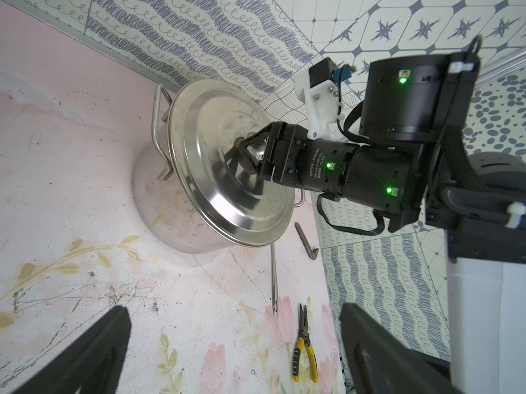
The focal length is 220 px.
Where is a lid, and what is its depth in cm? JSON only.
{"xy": [246, 207], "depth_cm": 31.6}
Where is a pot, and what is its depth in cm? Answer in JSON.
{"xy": [209, 207], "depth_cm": 28.1}
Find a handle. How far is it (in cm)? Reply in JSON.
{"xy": [154, 132], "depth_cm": 25.1}
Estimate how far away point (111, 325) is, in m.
0.082
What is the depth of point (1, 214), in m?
0.279
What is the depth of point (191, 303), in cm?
40.5
